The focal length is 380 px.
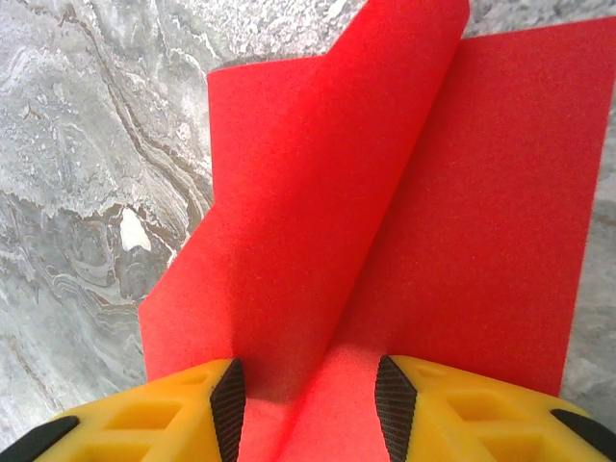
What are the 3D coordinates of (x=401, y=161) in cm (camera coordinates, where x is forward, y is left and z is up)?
(7.6, -1.9, 1.4)

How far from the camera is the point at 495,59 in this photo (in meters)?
0.066

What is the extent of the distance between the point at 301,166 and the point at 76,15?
131 mm

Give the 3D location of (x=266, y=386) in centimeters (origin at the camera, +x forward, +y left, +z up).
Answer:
(9.4, 1.1, -3.9)

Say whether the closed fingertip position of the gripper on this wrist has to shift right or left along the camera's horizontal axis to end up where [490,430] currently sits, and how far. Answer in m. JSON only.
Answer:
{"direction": "right", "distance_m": 0.027}

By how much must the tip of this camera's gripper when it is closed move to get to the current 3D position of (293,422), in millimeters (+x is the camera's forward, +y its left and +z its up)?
(9, 6, -17)

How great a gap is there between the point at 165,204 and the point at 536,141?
0.115m

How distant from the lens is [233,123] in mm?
106

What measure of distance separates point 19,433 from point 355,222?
38.7cm

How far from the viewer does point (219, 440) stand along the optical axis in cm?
7.7

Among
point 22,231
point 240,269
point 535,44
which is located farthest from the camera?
point 22,231

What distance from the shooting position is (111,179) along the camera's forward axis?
0.154 m

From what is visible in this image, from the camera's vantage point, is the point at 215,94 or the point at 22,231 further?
the point at 22,231

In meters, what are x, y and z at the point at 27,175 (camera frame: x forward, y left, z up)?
(0.205, 0.155, 0.031)

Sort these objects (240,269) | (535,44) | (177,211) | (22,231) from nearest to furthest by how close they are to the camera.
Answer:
1. (535,44)
2. (240,269)
3. (177,211)
4. (22,231)

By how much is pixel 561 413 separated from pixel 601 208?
3.5 centimetres

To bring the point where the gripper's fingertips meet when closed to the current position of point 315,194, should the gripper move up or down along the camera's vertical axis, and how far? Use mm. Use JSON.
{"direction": "up", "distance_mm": 43}

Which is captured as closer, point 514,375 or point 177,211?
point 514,375

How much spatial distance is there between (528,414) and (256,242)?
6.3cm

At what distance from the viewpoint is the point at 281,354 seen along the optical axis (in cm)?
9.2

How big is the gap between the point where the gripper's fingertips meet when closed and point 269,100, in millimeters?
70

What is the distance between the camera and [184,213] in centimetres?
12.9

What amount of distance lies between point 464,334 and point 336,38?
7.1 centimetres

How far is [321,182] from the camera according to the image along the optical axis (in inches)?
3.23

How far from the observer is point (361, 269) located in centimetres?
8.6

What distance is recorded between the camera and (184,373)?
8.1 centimetres

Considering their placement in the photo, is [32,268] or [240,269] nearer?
[240,269]
